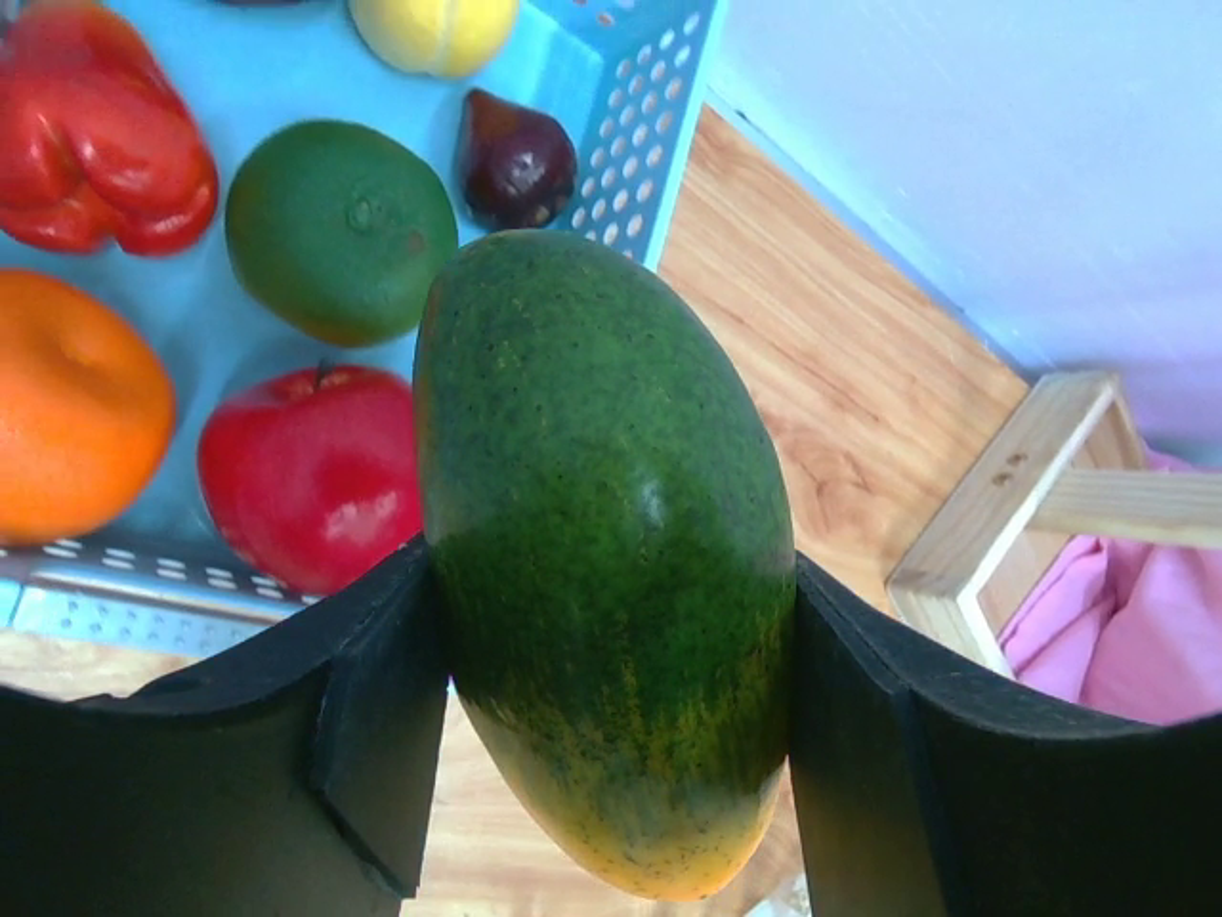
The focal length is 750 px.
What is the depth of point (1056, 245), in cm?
43.6
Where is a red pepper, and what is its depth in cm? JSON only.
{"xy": [96, 144], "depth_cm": 20.4}
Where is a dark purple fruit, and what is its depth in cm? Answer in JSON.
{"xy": [514, 163], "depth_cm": 28.4}
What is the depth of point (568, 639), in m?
0.100
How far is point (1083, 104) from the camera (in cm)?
33.7
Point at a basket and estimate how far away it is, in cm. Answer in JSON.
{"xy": [659, 115], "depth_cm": 29.2}
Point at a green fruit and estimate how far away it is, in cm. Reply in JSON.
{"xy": [340, 226], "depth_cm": 23.6}
